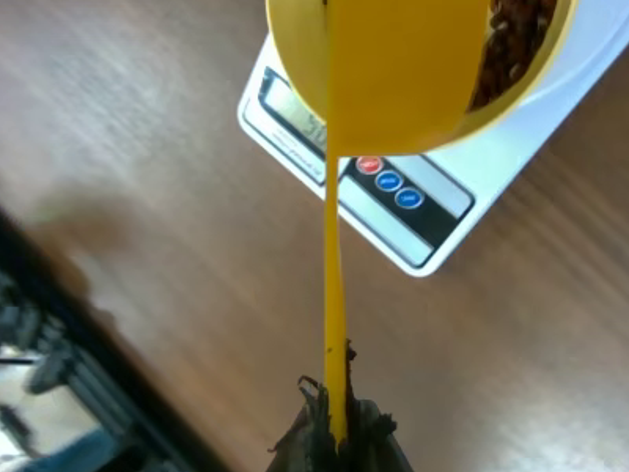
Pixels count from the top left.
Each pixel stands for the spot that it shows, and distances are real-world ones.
How far is it from pixel column 469, row 468 over to pixel column 129, row 222? Round it. Reply in plain English.
Answer: I get 12 inches.
How far is pixel column 463, row 87 from pixel column 565, row 397? Round it. Reply in plain English.
Answer: About 8 inches apart.
Let me know the depth of pixel column 565, row 397. Round it. Reply in plain English.
Answer: That's 11 inches.
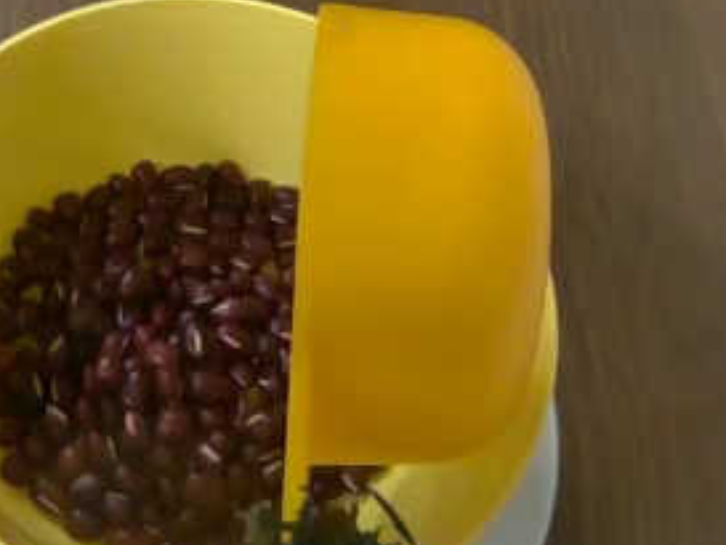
How far is it from pixel column 198, row 285 over to pixel column 660, row 280? Round it. Reply in plain English.
Answer: I get 7 inches.
How far is pixel column 652, row 131 from pixel column 434, row 41? Round it. Reply in plain English.
Answer: About 9 inches apart.
Let me know the depth of pixel column 198, row 285. Round it. Reply in plain English.
Answer: That's 7 inches.
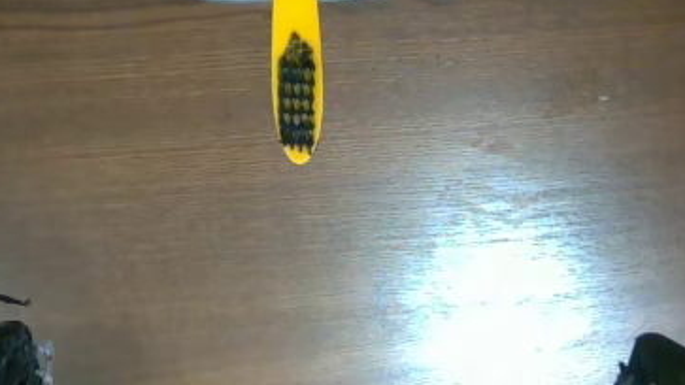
How far is it from pixel column 544, row 150 over to pixel column 170, row 153? Round it. Reply in plain English.
Answer: I get 9 inches.
How far is pixel column 674, row 363 from pixel column 65, row 214? Round it. Reply in plain English.
Answer: About 14 inches apart.
Let me know the depth of pixel column 544, row 150. Round it. Reply in plain English.
Answer: That's 15 inches.
